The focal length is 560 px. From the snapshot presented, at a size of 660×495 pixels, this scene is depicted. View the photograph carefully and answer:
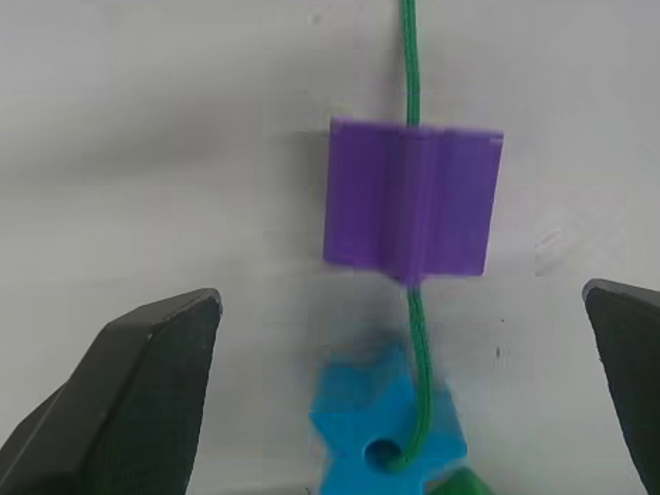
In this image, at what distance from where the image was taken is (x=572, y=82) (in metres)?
0.13

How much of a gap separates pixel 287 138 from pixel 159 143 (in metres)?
0.03

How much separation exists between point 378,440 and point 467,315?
0.04 meters

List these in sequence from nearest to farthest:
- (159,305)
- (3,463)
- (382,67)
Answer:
1. (3,463)
2. (159,305)
3. (382,67)

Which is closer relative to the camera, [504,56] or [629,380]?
[629,380]

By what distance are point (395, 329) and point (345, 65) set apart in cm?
6.8

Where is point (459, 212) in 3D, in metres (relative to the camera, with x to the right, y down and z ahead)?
(0.026, -0.007, 0.111)

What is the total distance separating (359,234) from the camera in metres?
0.12

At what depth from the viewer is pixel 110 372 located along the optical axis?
6.7cm

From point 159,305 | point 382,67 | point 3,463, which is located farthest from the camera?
point 382,67

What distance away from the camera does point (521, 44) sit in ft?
0.42

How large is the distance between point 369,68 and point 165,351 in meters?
0.09

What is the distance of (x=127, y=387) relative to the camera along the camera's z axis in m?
0.07

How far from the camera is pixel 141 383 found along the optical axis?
68 mm

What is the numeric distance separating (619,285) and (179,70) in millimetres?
107

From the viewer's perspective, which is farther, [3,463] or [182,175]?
[182,175]

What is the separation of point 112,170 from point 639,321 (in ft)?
0.40

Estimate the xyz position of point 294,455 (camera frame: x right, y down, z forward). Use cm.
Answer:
(-1.0, 6.0, 16.2)

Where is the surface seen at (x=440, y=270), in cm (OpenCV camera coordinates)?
(2.3, 0.5, 11.4)

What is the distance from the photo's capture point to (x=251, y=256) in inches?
5.74

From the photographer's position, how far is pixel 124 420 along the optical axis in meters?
0.06

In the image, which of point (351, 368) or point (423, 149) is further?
point (351, 368)

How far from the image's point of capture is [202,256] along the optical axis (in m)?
0.15
